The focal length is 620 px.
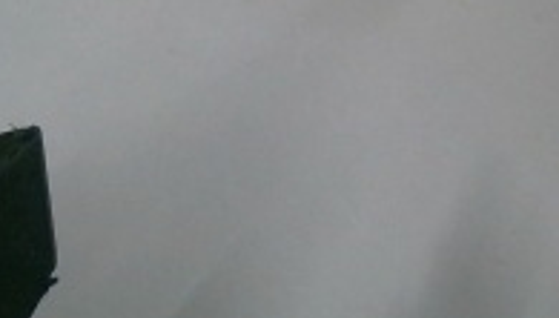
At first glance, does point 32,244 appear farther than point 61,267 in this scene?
No

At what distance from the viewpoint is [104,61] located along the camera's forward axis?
0.166 m

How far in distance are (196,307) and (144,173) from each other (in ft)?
0.116

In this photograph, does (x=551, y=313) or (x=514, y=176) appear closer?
(x=551, y=313)

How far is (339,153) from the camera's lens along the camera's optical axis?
15.8cm

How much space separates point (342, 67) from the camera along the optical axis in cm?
17.5

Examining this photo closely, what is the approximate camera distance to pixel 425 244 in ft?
0.479

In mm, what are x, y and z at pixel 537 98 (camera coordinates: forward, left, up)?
(177, -75, 17)

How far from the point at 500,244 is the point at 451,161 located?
0.080 feet

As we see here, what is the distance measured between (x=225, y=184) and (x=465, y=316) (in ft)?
0.202

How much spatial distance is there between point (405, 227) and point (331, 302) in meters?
0.027

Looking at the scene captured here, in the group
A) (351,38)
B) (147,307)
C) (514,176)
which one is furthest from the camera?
(351,38)

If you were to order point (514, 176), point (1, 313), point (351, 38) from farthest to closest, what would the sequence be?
point (351, 38) → point (514, 176) → point (1, 313)

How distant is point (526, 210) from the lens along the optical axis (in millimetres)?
155

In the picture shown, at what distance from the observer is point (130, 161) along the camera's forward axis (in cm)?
15.0

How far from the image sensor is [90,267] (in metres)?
0.134

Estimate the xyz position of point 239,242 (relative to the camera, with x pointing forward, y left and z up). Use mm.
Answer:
(141, 9, -18)

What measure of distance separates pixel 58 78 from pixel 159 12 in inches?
1.41

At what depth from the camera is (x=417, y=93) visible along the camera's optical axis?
17.3 centimetres

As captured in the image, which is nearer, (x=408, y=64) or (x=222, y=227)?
(x=222, y=227)

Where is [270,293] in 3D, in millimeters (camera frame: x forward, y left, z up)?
(135, 2, -28)

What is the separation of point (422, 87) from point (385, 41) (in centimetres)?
1.9

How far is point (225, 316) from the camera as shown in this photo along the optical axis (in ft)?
0.431
